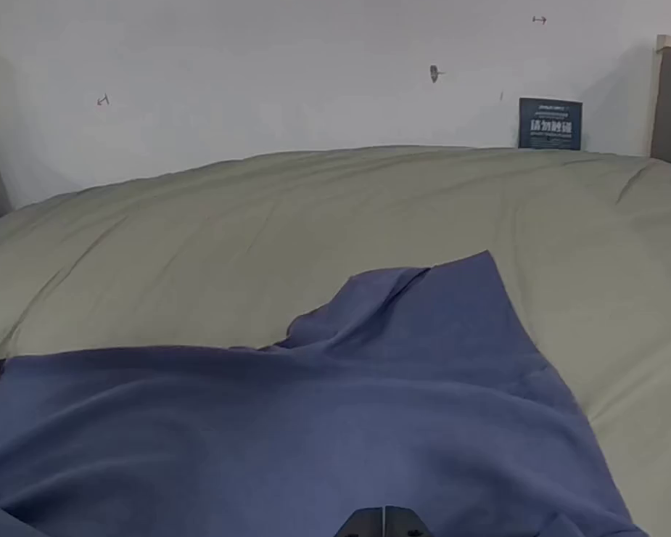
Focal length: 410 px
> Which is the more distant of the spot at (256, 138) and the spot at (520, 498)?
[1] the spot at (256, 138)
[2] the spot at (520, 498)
[1]
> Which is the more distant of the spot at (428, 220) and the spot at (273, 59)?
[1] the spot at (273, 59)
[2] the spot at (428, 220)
[1]
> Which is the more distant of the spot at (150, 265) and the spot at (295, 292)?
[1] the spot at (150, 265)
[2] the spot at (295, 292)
[1]
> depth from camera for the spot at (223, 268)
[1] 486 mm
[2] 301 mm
[1]
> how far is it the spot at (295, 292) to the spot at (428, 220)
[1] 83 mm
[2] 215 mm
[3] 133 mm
[2]
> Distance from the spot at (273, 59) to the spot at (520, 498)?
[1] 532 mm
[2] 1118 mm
[2]
